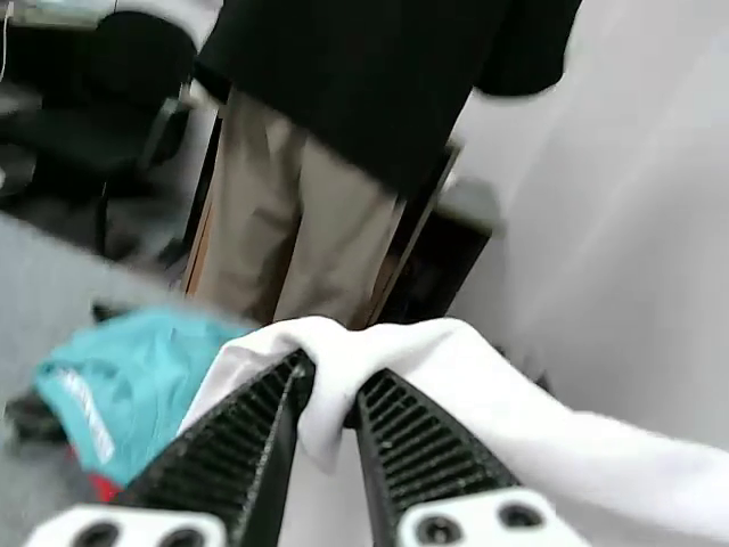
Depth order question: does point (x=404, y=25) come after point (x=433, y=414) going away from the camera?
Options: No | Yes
Yes
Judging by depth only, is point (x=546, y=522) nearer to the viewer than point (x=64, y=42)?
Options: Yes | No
Yes
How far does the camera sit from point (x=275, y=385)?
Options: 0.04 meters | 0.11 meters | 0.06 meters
0.11 meters
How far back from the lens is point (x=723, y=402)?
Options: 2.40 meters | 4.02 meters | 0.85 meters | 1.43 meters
0.85 meters
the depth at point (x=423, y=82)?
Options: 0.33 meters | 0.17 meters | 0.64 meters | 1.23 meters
0.64 meters
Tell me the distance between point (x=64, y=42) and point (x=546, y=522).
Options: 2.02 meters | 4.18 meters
2.02 meters
